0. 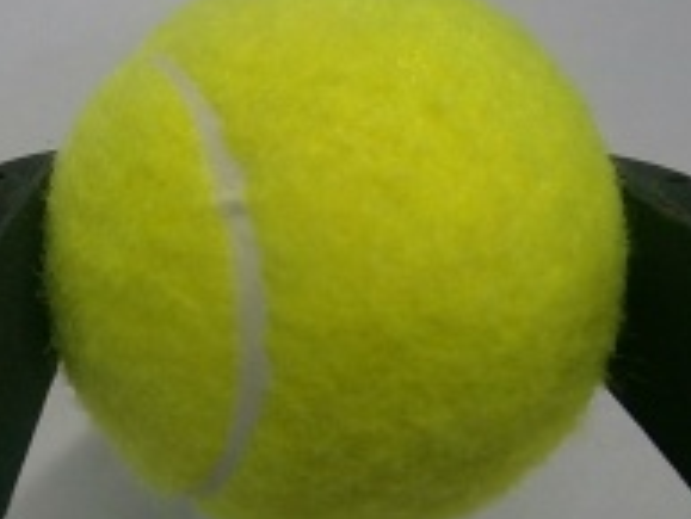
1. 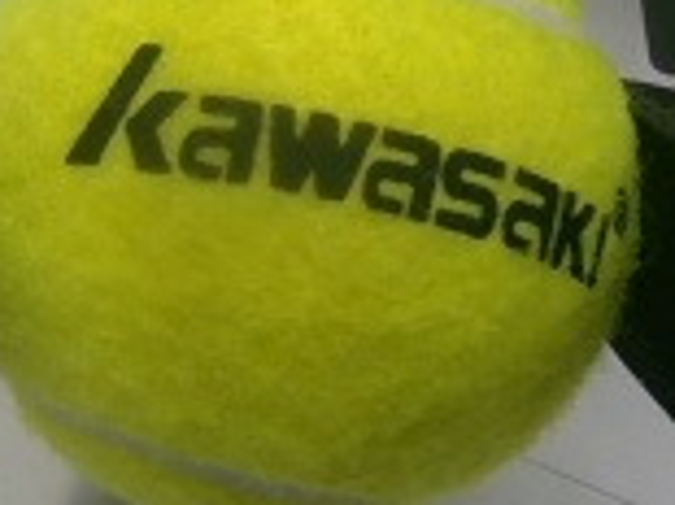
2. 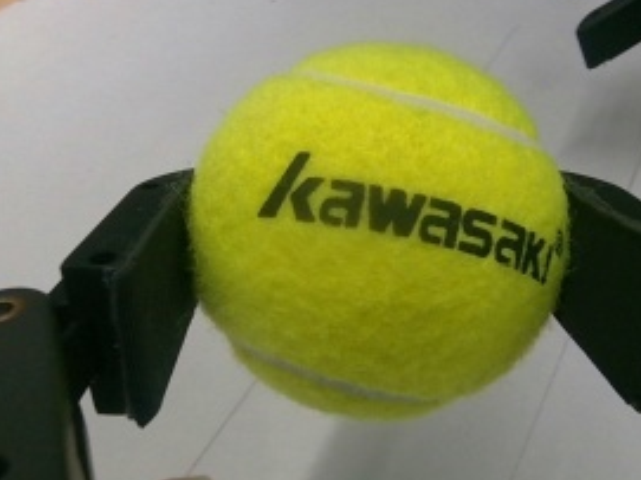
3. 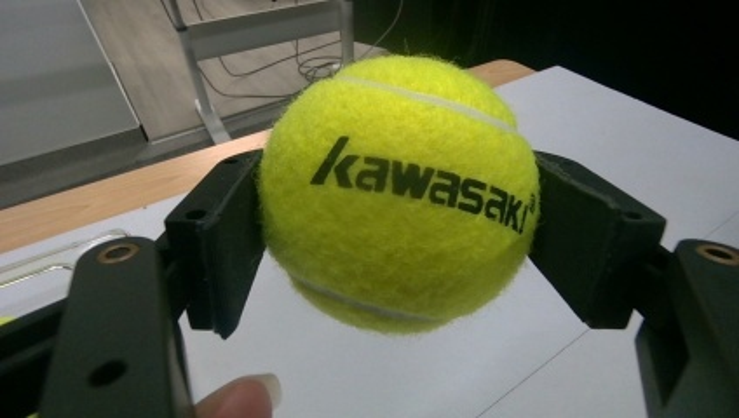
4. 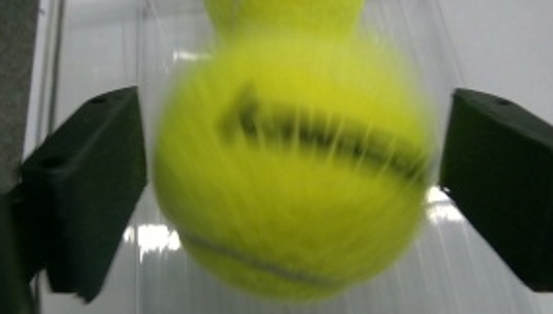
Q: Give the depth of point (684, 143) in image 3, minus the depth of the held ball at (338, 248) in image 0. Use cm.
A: 37.4 centimeters
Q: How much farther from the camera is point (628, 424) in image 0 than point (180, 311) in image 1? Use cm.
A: 11.9 centimeters
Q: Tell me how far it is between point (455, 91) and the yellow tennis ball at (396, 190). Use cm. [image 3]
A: about 2.3 centimeters
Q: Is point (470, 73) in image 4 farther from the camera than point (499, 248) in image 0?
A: yes
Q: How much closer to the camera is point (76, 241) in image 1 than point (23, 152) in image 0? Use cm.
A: 10.8 centimeters
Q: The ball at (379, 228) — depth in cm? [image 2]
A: about 6.0 centimeters
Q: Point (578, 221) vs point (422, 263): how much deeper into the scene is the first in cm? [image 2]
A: about 2.9 centimeters
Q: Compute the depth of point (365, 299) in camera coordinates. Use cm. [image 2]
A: about 6.2 centimeters
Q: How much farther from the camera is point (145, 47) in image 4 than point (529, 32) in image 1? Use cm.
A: 13.7 centimeters
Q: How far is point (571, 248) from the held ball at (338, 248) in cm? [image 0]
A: about 2.2 centimeters
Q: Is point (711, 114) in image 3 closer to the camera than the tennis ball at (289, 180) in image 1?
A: no
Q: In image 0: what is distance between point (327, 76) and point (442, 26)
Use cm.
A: about 1.2 centimeters
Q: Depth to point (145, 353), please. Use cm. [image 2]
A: about 7.5 centimeters
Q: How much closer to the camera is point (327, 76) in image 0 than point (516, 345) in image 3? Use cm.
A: 19.2 centimeters
